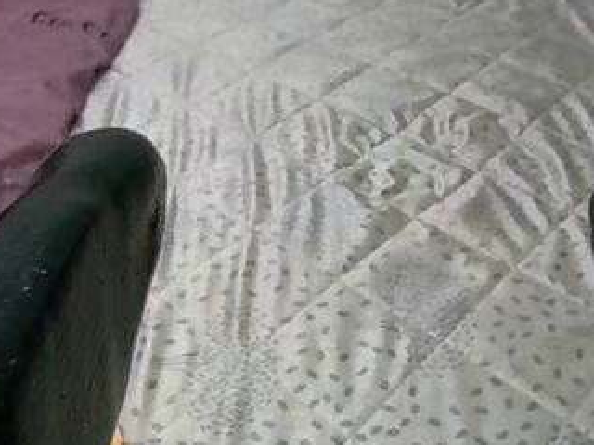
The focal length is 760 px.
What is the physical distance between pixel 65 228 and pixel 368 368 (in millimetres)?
468

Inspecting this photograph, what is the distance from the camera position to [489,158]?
697 millimetres

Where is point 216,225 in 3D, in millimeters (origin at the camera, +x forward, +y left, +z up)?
(638, 68, -1)

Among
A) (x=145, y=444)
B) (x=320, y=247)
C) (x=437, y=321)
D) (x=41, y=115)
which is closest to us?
(x=145, y=444)

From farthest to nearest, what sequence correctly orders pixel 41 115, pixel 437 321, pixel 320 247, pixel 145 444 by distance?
1. pixel 41 115
2. pixel 320 247
3. pixel 437 321
4. pixel 145 444

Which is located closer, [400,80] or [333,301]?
[333,301]

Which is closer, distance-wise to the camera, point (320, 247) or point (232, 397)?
point (232, 397)

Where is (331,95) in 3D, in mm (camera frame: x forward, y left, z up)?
(783, -36, 135)

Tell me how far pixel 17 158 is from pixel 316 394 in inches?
13.61

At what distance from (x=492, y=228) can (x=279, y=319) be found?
0.654 ft

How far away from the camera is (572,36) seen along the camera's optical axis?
87.2 centimetres

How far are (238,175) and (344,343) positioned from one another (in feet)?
0.698

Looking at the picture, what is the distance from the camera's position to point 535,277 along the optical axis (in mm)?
583

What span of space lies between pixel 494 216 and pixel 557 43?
33.5 centimetres

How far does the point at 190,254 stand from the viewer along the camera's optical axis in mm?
613

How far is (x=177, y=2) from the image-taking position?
0.956m

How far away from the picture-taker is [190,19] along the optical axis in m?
0.920

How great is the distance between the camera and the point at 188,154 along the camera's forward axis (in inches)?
28.03

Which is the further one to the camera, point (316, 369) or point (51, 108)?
point (51, 108)

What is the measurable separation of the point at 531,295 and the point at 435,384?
11.4 centimetres

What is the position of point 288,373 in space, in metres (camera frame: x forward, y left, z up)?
(0.527, 0.005, -0.102)

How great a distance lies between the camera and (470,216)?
0.639 meters

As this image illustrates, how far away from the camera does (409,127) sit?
73.9cm
